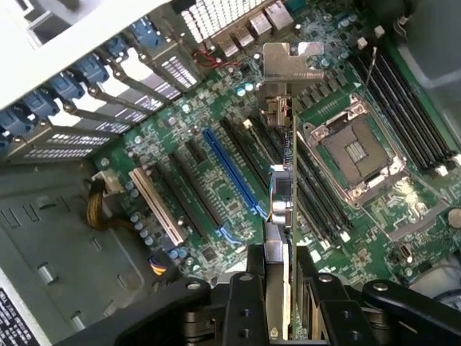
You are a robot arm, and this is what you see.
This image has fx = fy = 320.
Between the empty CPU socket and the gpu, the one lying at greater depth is the empty CPU socket.
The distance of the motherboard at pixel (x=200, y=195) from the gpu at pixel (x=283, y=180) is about 6.9 inches.
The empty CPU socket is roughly 3.0 inches across.
